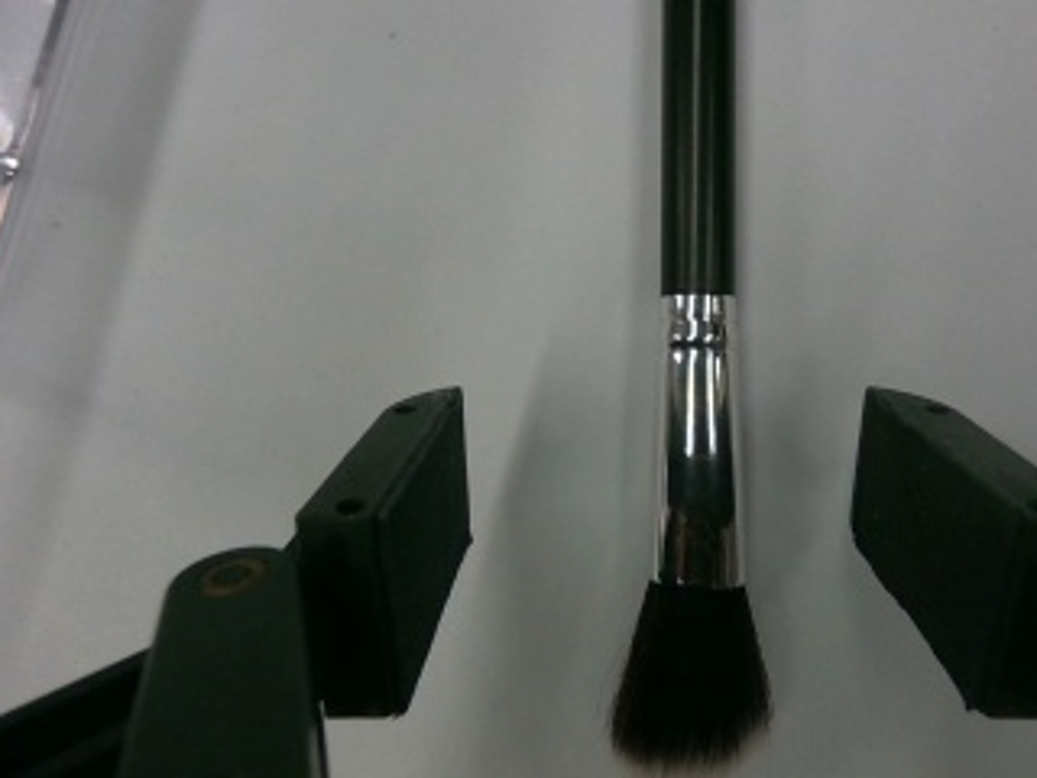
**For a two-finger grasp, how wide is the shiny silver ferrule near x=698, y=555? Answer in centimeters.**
1.1cm

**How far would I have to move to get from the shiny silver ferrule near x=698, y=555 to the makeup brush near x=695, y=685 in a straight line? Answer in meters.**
0.019m

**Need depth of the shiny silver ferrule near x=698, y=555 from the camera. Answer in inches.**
3.9in

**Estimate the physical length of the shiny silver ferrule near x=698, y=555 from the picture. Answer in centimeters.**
4.6cm

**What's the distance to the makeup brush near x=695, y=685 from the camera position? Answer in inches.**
3.9in

